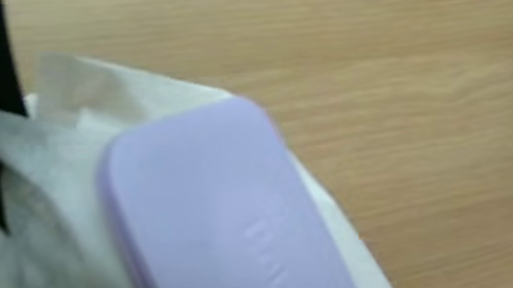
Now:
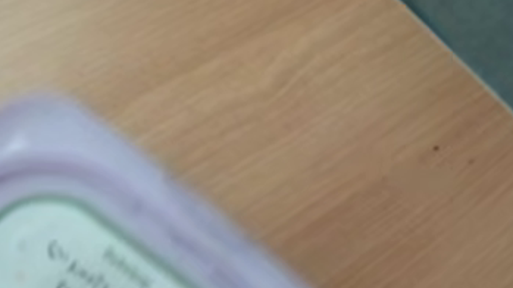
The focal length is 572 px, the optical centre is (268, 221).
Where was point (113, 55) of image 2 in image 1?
[350, 19]
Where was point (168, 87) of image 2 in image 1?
[383, 62]
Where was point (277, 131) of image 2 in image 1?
[450, 130]
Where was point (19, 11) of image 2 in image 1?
out of view
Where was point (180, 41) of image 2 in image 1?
[399, 30]
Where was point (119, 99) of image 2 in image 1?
[346, 55]
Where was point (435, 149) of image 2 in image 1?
out of view
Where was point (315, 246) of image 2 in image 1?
[454, 225]
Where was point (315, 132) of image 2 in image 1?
[476, 143]
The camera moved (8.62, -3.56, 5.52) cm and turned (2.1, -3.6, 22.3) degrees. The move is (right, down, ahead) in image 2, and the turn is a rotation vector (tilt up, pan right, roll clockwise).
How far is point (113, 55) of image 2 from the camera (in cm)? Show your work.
Same point in image 1: (350, 19)
Lens distortion: small
Without the rotation = (350, 19) rotated by (-2.1, 3.6, -22.3) degrees = (306, 18)
Disparity in x = 306 - 113 = 193 px
Pixels from centre = 306 - 268 = 38 px
Depth = (focal length · move right - pixels from centre · move ahead) / disparity = (572 · 8.62 - 38 · 5.52) / 193 = (4930.64 - 209.76) / 193 = 4720.88 / 193 = 24.5 cm
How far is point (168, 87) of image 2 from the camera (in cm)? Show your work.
Same point in image 1: (383, 62)
Lens distortion: small
Without the rotation = (383, 62) rotated by (-2.1, 3.6, -22.3) degrees = (353, 44)
Disparity in x = 353 - 168 = 185 px
Pixels from centre = 353 - 268 = 85 px
Depth = (focal length · move right - pixels from centre · move ahead) / disparity = (572 · 8.62 - 85 · 5.52) / 185 = (4930.64 - 469.2) / 185 = 4461.44 / 185 = 24.1 cm
